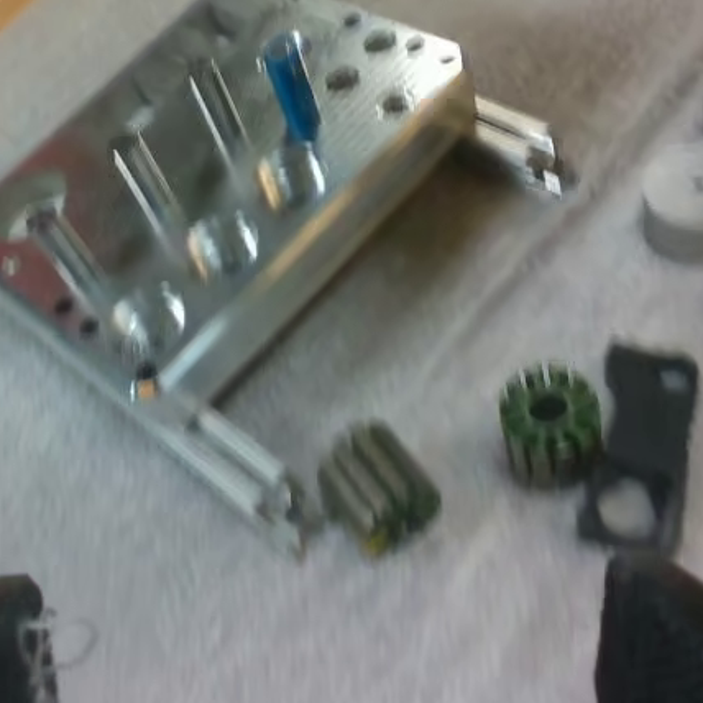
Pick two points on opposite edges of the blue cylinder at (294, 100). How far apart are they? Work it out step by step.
Real size ≈ 5.4 cm
Opposite edges: (280, 34), (303, 140)
Size in pixels = √((303 − 280)² + (140 − 34)²) = 108 px
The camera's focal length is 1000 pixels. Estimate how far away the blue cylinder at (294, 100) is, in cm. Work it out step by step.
Distance from the camera = focal length × real size ÷ size in pixels = 1000 × 5.4 ÷ 108 = 50.0 cm
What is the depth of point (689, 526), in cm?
41.0
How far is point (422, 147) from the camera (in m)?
0.518
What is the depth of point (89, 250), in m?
0.514
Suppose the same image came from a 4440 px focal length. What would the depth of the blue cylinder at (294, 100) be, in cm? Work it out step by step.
Distance from the camera = focal length × real size ÷ size in pixels = 4440 × 5.4 ÷ 108 = 222.0 cm
